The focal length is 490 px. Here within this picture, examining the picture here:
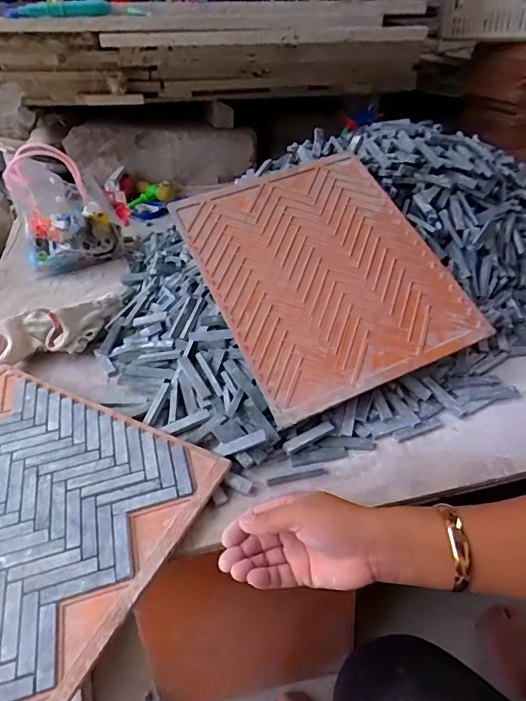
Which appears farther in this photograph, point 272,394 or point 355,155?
point 355,155

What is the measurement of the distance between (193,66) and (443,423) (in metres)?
1.000

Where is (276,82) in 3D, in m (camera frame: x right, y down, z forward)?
(0.036, -0.727, 1.325)

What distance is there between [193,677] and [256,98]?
139.6cm

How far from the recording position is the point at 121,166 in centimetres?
119.1

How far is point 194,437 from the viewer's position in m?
0.554

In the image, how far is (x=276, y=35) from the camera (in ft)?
3.389

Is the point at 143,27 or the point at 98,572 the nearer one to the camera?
the point at 98,572

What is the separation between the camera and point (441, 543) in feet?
1.185

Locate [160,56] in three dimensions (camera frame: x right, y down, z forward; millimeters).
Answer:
(-215, -619, 1030)

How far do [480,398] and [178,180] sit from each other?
103.0cm

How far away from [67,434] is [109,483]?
92 millimetres

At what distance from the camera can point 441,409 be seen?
594 millimetres

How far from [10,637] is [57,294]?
57.1cm

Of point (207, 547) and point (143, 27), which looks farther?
point (143, 27)

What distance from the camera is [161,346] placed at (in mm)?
661

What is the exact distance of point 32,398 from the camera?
601 mm

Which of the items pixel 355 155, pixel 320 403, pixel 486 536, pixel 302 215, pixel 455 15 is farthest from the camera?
pixel 455 15

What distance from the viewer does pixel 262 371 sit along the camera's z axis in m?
0.568

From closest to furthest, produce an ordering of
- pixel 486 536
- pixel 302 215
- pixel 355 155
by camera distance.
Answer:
pixel 486 536 < pixel 302 215 < pixel 355 155

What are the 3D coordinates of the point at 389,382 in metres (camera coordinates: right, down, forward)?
(0.150, 0.038, 0.582)

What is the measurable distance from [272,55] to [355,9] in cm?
23.3

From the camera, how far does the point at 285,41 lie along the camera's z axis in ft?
3.414
